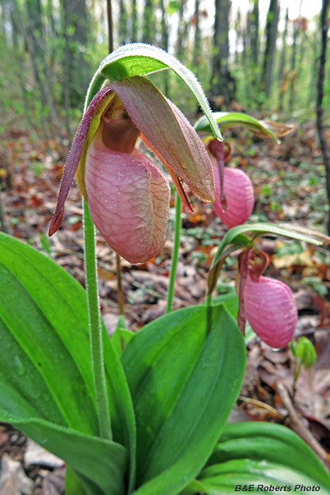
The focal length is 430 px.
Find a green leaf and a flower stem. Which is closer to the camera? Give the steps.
Green leaf: at (148, 65), depth ~ 14.2 cm
Flower stem: at (96, 327), depth ~ 18.9 cm
Compare the depths: 14.2 < 18.9
Closer to the camera: green leaf
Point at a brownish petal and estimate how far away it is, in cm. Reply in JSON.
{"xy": [76, 157], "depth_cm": 14.0}
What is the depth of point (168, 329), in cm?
24.2
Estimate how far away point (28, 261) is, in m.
0.21
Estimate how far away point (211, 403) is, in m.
0.22
